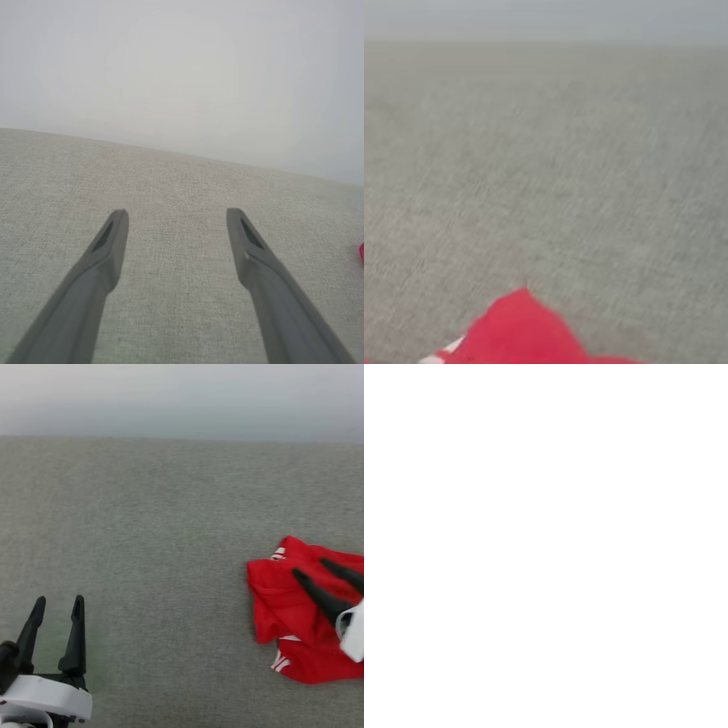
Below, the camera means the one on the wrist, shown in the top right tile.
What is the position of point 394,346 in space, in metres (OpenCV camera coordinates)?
(-0.050, 0.056, 0.205)

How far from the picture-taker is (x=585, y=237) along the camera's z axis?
0.239 m

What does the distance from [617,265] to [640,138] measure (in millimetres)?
72

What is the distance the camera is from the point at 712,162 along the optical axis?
268 millimetres

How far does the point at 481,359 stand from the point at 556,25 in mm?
417

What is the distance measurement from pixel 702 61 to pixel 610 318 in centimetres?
16.1

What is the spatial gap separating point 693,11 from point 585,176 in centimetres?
28.4

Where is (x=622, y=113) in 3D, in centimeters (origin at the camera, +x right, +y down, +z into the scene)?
(3.1, -2.9, 30.0)

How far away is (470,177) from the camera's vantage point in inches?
10.67

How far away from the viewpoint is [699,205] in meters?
0.249

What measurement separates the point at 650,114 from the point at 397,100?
124mm

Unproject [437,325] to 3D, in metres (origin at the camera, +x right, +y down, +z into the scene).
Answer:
(-0.036, 0.049, 0.211)

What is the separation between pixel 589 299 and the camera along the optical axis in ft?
0.714

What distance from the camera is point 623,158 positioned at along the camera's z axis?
274 millimetres

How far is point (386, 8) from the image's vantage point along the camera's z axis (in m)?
0.582

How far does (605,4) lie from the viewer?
1.724ft

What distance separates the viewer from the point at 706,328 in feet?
0.682
